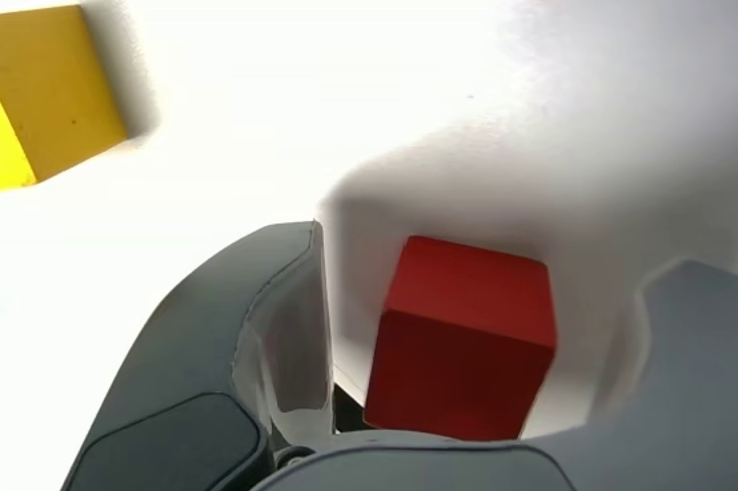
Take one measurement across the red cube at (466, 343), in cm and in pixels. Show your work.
Actual size ≈ 3.9 cm
Edges: (379, 328), (552, 359)
Apparent size = sqrt((552 - 379)^2 + (359 - 328)^2) = 176 px
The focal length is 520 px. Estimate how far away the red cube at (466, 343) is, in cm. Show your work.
Distance = focal length * actual size / apparent size = 520 * 3.9 / 176 = 11.5 cm
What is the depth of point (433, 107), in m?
0.134
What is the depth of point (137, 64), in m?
0.153
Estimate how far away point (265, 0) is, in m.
0.133
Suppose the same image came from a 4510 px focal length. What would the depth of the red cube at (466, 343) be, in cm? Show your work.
Distance = focal length * actual size / apparent size = 4510 * 3.9 / 176 = 99.9 cm
